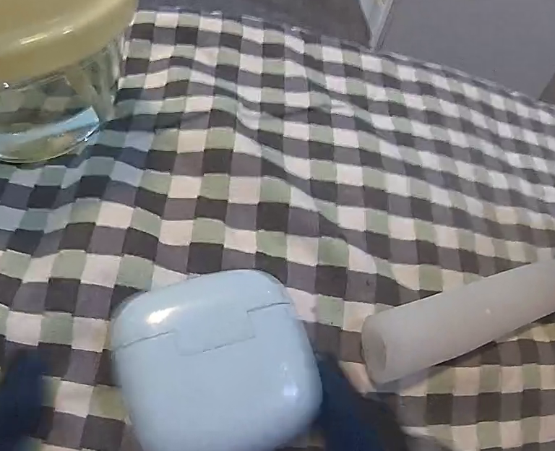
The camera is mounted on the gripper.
Prompt: Which is nearer to the camera, would you say: point x=280, y=158 or point x=248, y=22? Format: JSON
Response: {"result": "point x=280, y=158"}

Prompt: How far off is the yellow lid from whoever took this picture? In m, please. Roughly is fine. Format: JSON
Response: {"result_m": 0.10}

Prompt: Where in the image do you see the light blue earbud case, and how far from the camera (in m)? Format: JSON
Response: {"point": [217, 370], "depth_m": 0.10}

Prompt: How much further away from here is point x=351, y=15 than the white tube @ x=474, y=319? In m, please. Roughly is fine. Format: JSON
Response: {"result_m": 1.21}

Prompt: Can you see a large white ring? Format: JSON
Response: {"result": false}

